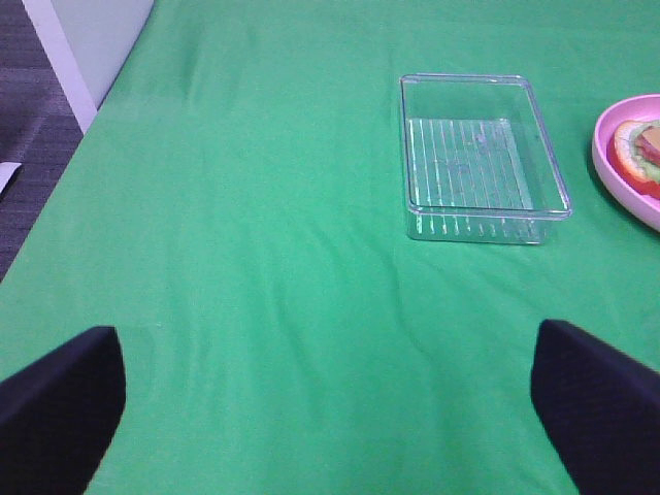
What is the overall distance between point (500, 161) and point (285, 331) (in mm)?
287

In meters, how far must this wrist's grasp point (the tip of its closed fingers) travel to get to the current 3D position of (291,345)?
0.279

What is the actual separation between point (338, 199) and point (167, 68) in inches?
11.78

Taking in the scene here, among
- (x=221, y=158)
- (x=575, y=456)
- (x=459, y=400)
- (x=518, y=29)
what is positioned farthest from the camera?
(x=518, y=29)

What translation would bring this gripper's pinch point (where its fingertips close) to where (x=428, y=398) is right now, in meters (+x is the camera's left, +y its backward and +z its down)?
(-0.072, -0.245, 0.093)

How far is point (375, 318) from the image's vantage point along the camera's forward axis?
407 millimetres

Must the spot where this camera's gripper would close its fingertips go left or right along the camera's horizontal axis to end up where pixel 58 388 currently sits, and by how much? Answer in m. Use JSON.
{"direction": "left", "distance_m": 0.049}

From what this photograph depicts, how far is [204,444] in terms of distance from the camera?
1.131 ft

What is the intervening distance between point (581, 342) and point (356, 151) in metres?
0.442

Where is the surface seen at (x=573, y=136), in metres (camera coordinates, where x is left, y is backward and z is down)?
(-0.264, -0.551, -0.095)

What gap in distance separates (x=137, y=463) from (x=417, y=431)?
187 millimetres

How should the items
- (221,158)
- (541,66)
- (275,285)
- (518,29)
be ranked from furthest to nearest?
(518,29) → (541,66) → (221,158) → (275,285)

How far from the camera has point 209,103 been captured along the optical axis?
0.583 meters

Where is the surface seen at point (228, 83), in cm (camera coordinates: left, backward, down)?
(11.9, -60.9, -16.9)

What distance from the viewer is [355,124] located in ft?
1.844

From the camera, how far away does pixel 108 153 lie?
0.528 m

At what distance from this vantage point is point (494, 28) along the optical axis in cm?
69.6

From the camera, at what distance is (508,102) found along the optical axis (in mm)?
553

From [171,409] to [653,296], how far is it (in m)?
0.389

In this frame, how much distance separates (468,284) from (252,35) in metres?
0.447

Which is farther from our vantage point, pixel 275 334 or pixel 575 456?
pixel 275 334

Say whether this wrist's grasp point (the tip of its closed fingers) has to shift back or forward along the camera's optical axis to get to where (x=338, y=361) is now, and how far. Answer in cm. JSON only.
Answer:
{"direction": "forward", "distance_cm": 26.3}

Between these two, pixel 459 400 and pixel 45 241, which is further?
pixel 45 241

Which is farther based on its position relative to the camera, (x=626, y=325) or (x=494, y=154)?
(x=494, y=154)

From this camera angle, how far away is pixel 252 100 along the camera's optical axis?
58.8 cm

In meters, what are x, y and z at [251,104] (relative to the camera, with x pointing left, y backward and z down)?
(0.088, -0.583, -0.137)

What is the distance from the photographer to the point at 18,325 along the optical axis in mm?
400
